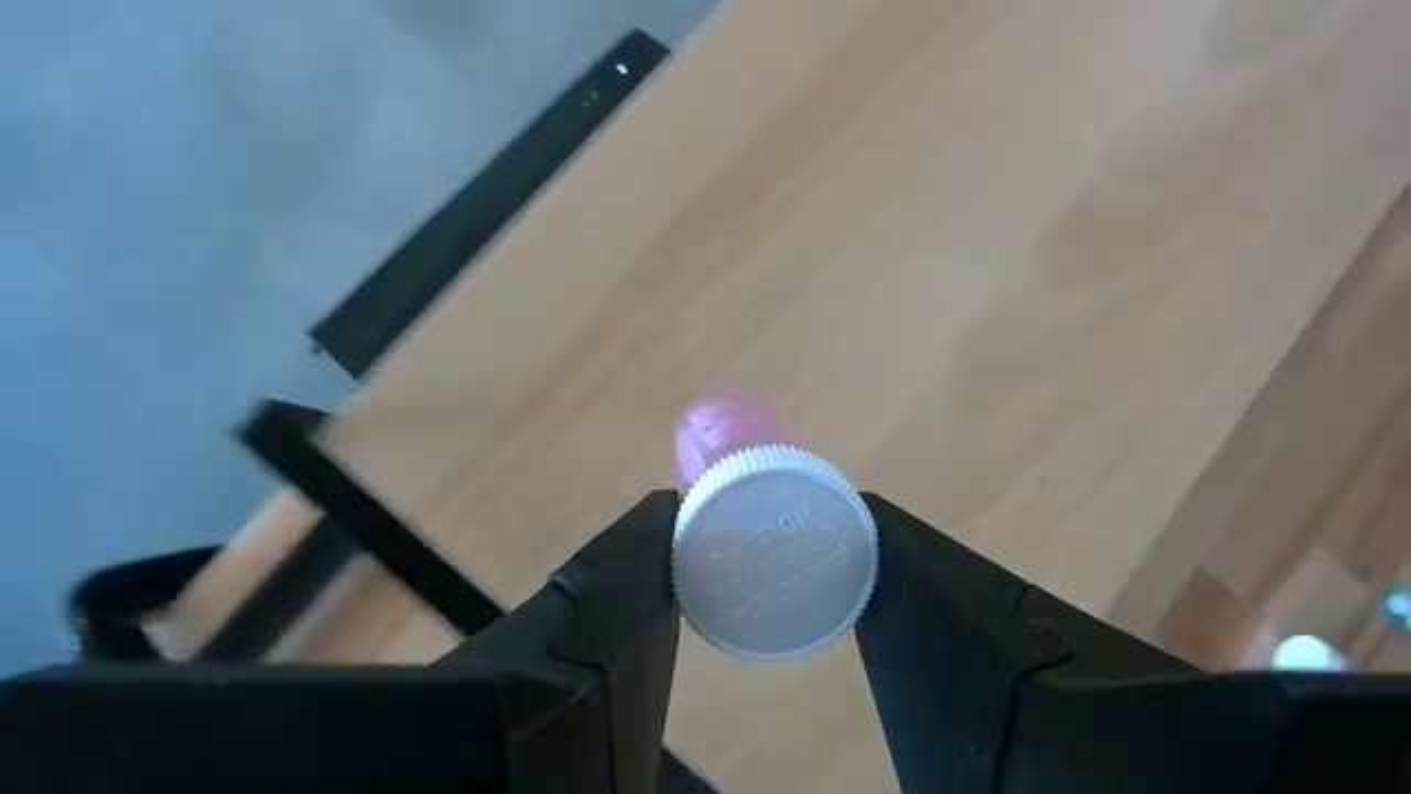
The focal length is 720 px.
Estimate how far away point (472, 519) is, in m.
0.184
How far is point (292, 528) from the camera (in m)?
0.309
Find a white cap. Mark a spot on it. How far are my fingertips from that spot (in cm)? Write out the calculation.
Where the fingertips would meet: pixel (776, 527), depth ≈ 11.0 cm
White cap: pixel (772, 554), depth ≈ 9.0 cm
Forward = object depth - fingertip depth = 9.0 - 11.0 = -2.0 cm
Right of the fingertips ≈ -0.2 cm
Down from the fingertips ≈ 0.0 cm
Total distance = √(forward² + right² + down²) = √((-2.0)² + (-0.2)² + 0.0²) = 2.0 cm
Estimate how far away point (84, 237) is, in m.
1.118
